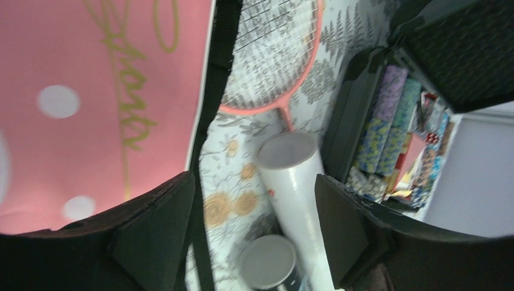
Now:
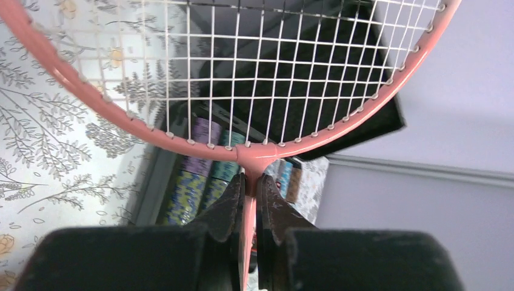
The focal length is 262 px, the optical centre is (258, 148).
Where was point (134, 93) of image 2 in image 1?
[328, 42]
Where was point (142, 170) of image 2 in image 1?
[327, 116]
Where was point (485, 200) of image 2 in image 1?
out of view
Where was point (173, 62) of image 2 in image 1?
[357, 9]
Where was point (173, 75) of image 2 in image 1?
[355, 22]
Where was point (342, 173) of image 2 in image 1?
[477, 130]
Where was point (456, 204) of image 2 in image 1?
out of view
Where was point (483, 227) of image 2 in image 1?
out of view
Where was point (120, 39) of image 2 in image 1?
out of view
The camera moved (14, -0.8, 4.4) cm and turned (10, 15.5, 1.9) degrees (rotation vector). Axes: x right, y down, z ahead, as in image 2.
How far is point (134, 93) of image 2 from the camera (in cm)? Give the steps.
Match in image 1: (328, 42)
Lens distortion: small
With the camera's turn undone = (328, 42) rotated by (-10, -15.5, -1.9) degrees = (251, 94)
Parallax in x = 251 - 134 = 117 px
Pixels from centre = 251 - 258 = -7 px
Depth = (focal length · move right - pixels from centre · move ahead) / parallax = (262 · 14 - (-7) · 4.4) / 117 = (3668 - (-30.8)) / 117 = 3698.8 / 117 = 31.6 cm
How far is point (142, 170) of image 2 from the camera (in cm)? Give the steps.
Match in image 1: (327, 116)
Lens distortion: small
With the camera's turn undone = (327, 116) rotated by (-10, -15.5, -1.9) degrees = (254, 161)
Parallax in x = 254 - 142 = 112 px
Pixels from centre = 254 - 258 = -4 px
Depth = (focal length · move right - pixels from centre · move ahead) / parallax = (262 · 14 - (-4) · 4.4) / 112 = (3668 - (-17.6)) / 112 = 3685.6 / 112 = 32.9 cm
